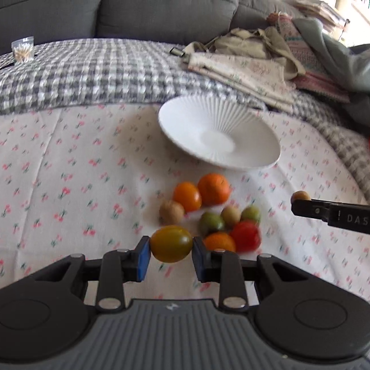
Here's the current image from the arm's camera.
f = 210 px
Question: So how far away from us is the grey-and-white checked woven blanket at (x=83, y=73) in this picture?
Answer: 37.3 cm

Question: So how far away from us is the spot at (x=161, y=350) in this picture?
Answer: 4.0 cm

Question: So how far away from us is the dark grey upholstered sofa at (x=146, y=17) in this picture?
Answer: 64.8 cm

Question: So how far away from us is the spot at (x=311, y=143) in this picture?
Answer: 43.7 cm

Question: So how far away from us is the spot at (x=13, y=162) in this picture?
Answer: 25.4 cm

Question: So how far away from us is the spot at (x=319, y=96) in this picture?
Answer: 60.8 cm

